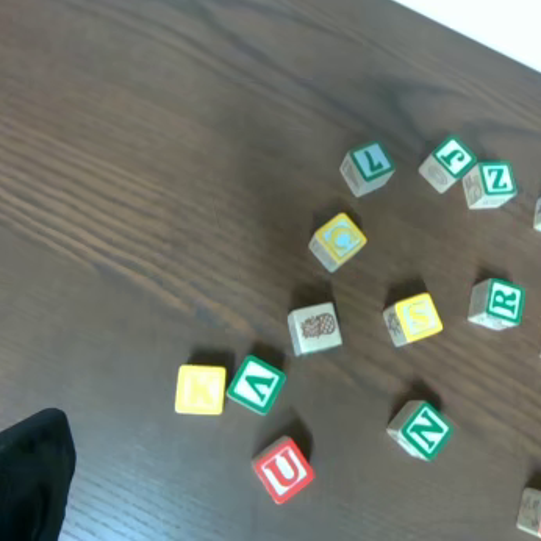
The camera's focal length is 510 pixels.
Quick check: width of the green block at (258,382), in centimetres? 2.9cm
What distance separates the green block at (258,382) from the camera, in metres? 0.340m
